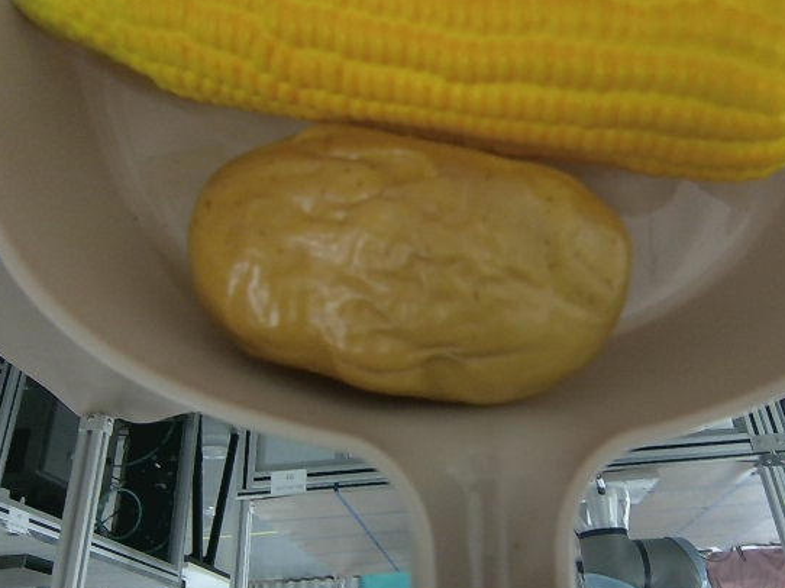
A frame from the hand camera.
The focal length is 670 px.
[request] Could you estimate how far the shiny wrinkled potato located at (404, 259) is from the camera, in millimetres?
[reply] The estimated depth of the shiny wrinkled potato located at (404, 259) from the camera is 111 mm.
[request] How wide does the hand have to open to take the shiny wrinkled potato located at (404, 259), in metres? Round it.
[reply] To fit around the shiny wrinkled potato located at (404, 259), the fingers should spread 0.05 m.
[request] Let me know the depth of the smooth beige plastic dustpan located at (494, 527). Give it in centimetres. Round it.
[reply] The camera is separated from the smooth beige plastic dustpan located at (494, 527) by 10 cm.
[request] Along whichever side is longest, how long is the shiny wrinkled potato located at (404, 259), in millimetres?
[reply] The longest visible dimension of the shiny wrinkled potato located at (404, 259) is 80 mm.
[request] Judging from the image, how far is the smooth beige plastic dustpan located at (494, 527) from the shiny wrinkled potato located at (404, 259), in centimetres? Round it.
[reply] Straight-line distance, the smooth beige plastic dustpan located at (494, 527) to the shiny wrinkled potato located at (404, 259): 4 cm.
